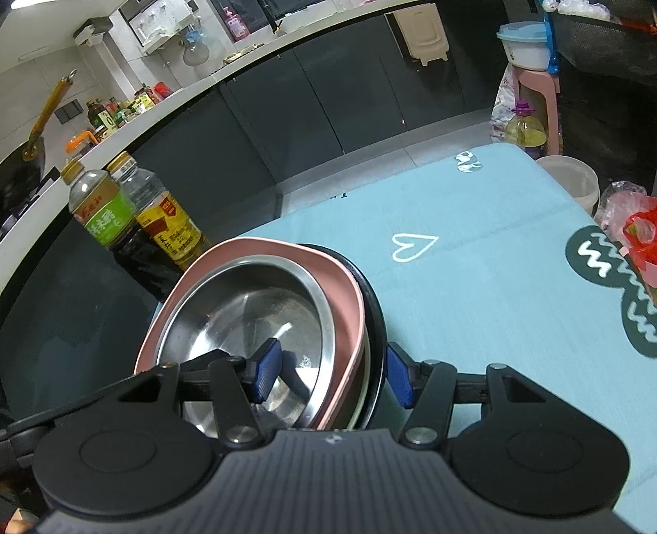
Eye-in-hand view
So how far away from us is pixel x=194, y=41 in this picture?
118.4 cm
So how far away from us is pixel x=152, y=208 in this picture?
29.2 cm
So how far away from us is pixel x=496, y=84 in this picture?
109.3 cm
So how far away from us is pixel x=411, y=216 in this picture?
31.4 cm
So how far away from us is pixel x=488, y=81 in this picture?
109.2 cm
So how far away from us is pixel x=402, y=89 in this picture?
115.9 cm
